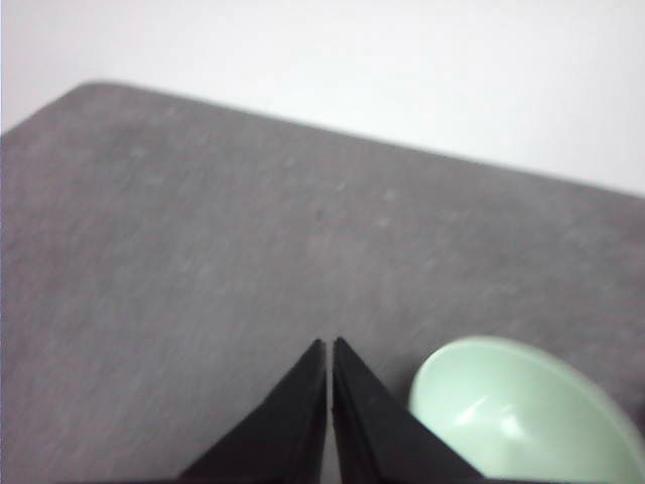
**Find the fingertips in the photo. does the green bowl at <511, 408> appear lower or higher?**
lower

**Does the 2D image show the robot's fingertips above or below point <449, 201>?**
below

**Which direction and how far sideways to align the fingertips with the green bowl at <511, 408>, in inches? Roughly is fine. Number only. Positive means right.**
5

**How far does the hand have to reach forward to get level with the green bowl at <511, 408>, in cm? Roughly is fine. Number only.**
15

